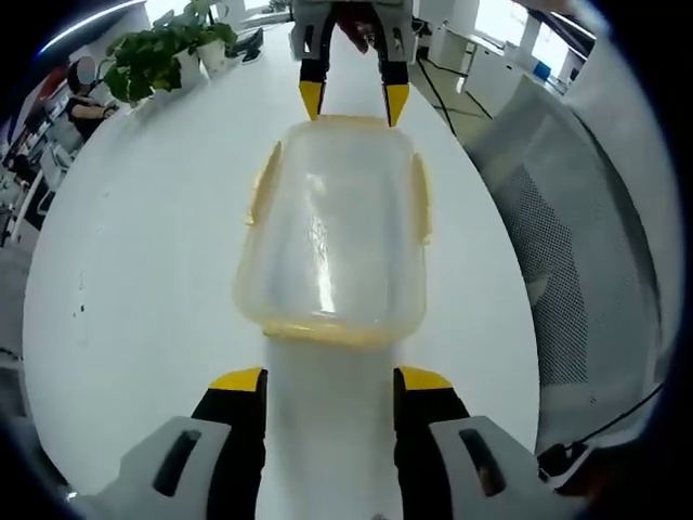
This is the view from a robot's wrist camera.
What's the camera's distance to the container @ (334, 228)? 207 mm
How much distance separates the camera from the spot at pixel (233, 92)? 339 mm
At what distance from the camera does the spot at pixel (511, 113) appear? 191 mm
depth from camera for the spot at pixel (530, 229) 254 mm
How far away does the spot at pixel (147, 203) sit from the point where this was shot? 230 mm
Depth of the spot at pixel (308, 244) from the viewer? 201 mm
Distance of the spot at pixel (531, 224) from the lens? 250 mm
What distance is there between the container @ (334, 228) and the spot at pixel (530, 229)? 293 mm
